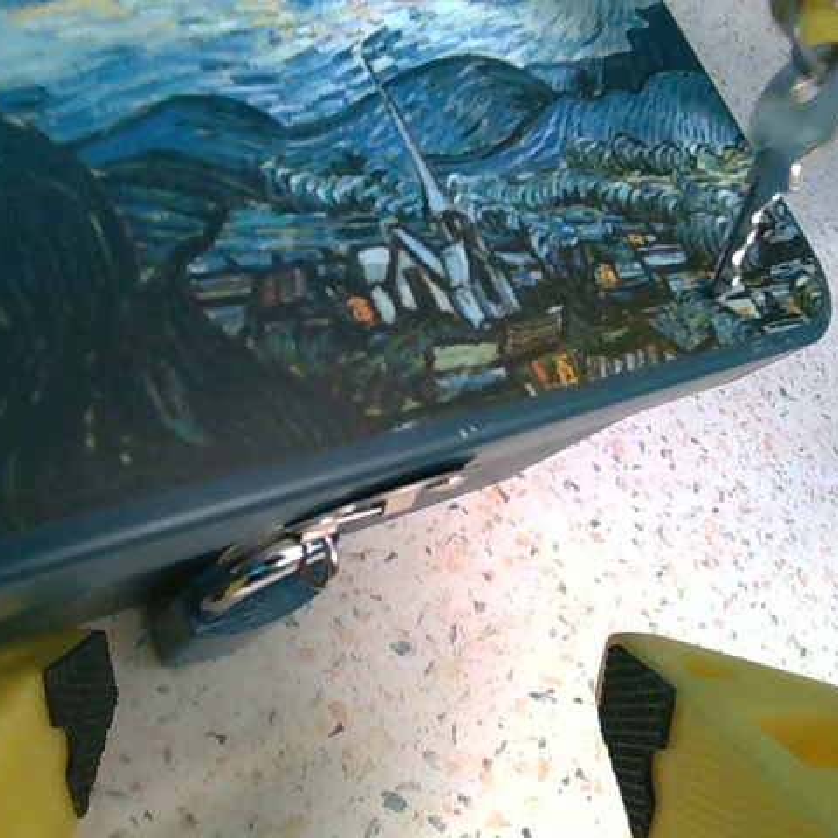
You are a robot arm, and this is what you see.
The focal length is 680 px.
Vertical direction in the photo, the painted tin at (135,262) to the padlock at (266,573): down.
The gripper backs away from the padlock at (266,573) by moving to the right.
To place the key at (783,149) at the padlock at (266,573), the robot would have to move it horizontally to the left in the image.
the depth move for the painted tin at (135,262) to reach the padlock at (266,573), relative to the camera, is farther
Best lateral move for the gripper to clear the painted tin at (135,262): right.
